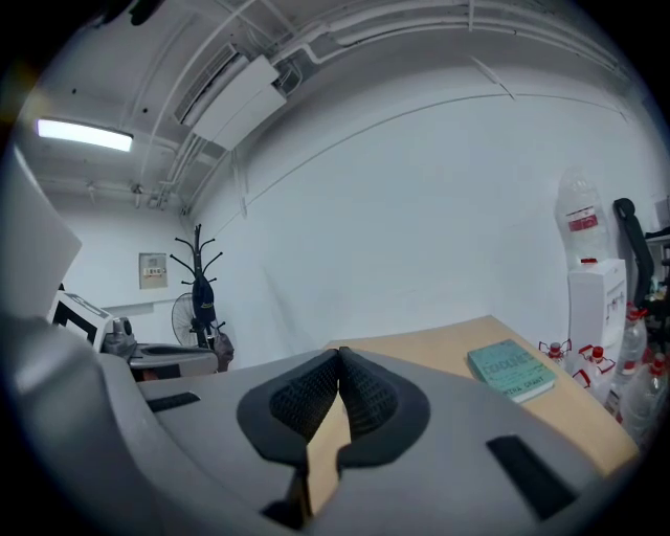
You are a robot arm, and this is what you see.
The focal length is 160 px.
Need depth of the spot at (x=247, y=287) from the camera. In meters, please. 1.610m.
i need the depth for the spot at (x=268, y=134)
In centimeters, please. 148.1cm.
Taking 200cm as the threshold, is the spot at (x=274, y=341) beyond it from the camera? No.
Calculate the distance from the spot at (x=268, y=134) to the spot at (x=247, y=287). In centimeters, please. 181.1cm.
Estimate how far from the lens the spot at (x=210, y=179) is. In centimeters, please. 200.5cm.
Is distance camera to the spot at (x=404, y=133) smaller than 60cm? No.
